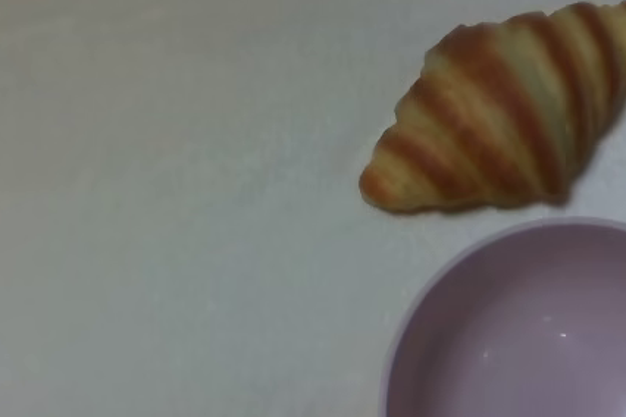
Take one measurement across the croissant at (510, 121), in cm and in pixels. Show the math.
True span ≈ 7.9 cm
Edges: (497, 24), (522, 206)
Apparent span = √((522 - 497)² + (206 - 24)²) = 184 px
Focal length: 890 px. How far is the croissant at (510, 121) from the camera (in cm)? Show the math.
Distance = focal length · true span / apparent span = 890 · 7.9 / 184 = 38.2 cm
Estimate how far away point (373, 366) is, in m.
0.385
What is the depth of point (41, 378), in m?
0.391
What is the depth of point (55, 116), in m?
0.418
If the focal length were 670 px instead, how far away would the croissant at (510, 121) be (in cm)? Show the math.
Distance = focal length · true span / apparent span = 670 · 7.9 / 184 = 28.8 cm
